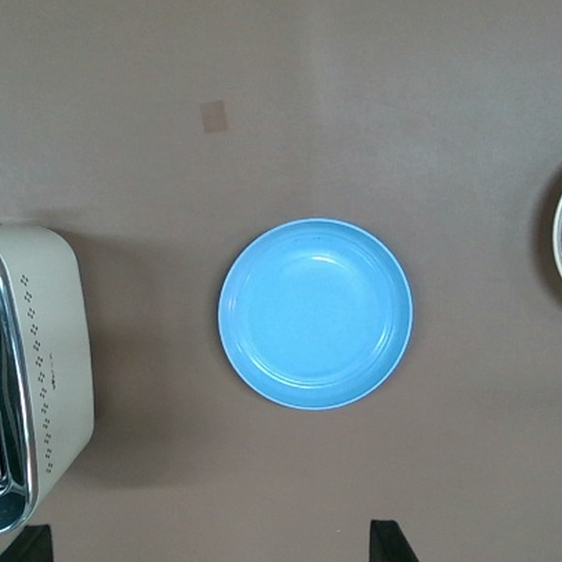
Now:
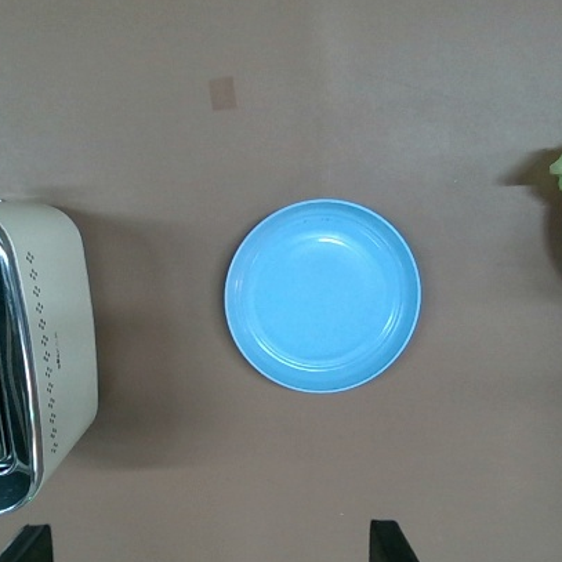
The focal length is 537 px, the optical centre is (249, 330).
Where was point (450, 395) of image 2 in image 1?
[445, 410]
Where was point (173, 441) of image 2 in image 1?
[169, 459]
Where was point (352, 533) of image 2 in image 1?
[351, 550]
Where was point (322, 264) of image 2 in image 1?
[314, 282]
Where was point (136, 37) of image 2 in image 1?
[128, 64]
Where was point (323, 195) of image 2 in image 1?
[314, 214]
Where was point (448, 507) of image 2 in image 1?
[445, 523]
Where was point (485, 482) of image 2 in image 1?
[482, 497]
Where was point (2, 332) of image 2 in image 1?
out of view
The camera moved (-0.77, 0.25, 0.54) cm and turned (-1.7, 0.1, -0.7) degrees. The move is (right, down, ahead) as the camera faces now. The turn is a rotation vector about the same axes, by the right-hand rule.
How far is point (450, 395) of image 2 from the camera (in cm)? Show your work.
Match in image 1: (445, 410)
Lens distortion: small
Corrected for the turn = (445, 410) rotated by (1.7, -0.1, 0.7) degrees = (442, 396)
Disparity in x = 442 - 450 = -8 px, too small to triangulate
Estimated depth ≈ 59.1 cm
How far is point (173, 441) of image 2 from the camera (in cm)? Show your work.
Match in image 1: (169, 459)
Lens distortion: small
Corrected for the turn = (169, 459) rotated by (1.7, -0.1, 0.7) degrees = (167, 441)
Disparity in x = 167 - 173 = -6 px, too small to triangulate
Estimated depth ≈ 60.5 cm
